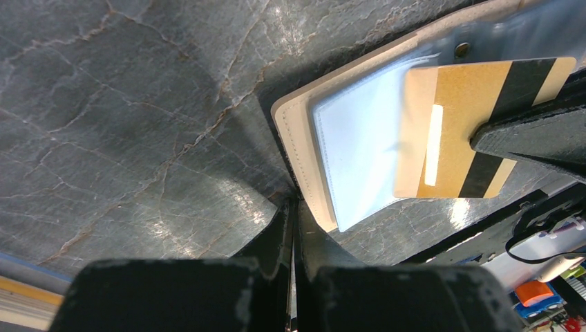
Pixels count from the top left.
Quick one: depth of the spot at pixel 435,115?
I'd estimate 12.4 centimeters.

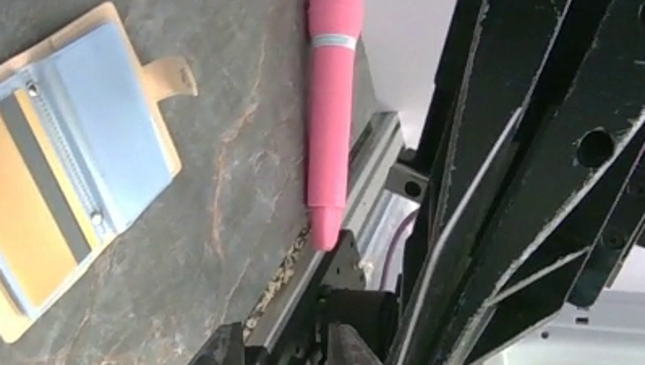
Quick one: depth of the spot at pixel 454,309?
I'd estimate 16.9 centimeters.

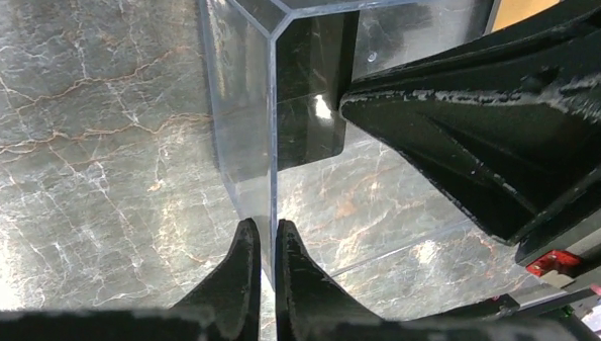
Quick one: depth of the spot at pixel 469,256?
I'd estimate 34.5 centimeters.

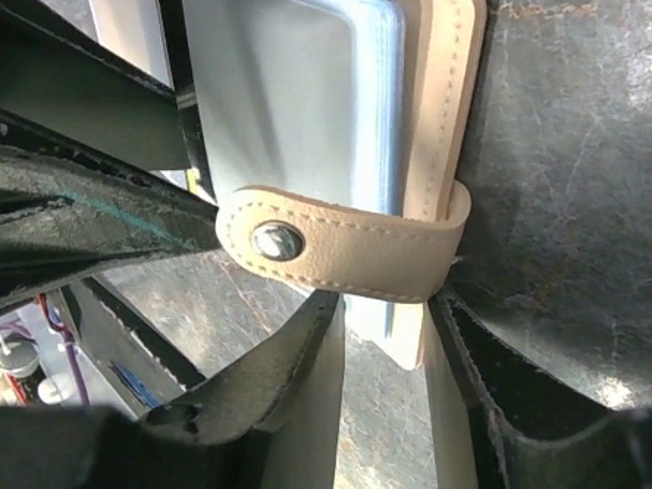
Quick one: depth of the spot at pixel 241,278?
I'd estimate 24.4 centimeters.

